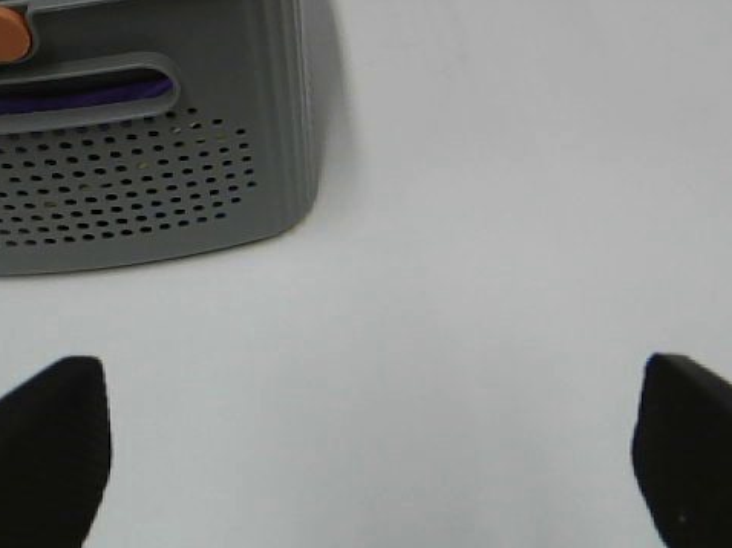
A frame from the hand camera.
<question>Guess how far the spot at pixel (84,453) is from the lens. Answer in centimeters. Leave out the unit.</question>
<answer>11.4</answer>
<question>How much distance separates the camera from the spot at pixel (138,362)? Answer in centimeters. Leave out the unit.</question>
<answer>40.1</answer>
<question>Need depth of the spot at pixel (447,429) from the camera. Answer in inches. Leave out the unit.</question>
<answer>14.7</answer>
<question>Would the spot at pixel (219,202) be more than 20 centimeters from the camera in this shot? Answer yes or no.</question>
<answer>Yes.</answer>
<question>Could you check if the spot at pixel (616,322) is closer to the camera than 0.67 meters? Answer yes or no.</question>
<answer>Yes.</answer>
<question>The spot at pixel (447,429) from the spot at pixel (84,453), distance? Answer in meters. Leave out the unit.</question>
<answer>0.277</answer>
